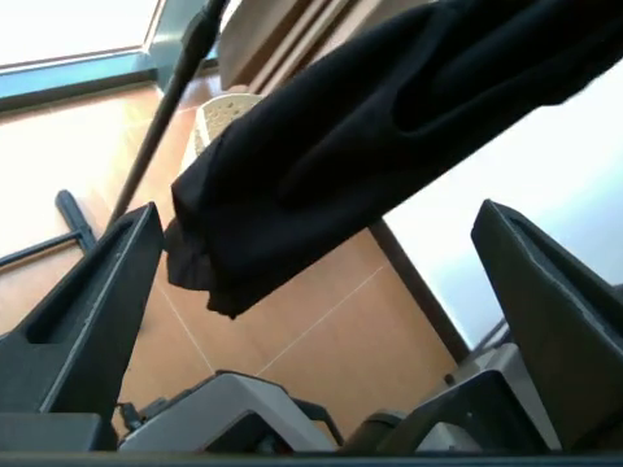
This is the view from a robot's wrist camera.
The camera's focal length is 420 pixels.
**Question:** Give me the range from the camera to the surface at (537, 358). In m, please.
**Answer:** Estimated at 0.129 m.

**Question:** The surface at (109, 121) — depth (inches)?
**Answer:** About 47.4 in.

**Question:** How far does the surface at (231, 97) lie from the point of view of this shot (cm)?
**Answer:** Approximately 108.2 cm.

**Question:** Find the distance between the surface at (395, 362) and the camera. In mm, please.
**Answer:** Roughly 1452 mm.

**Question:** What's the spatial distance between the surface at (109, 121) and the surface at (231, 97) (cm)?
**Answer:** That's roughly 40.7 cm.

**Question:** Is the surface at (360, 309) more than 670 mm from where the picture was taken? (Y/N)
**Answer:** Y

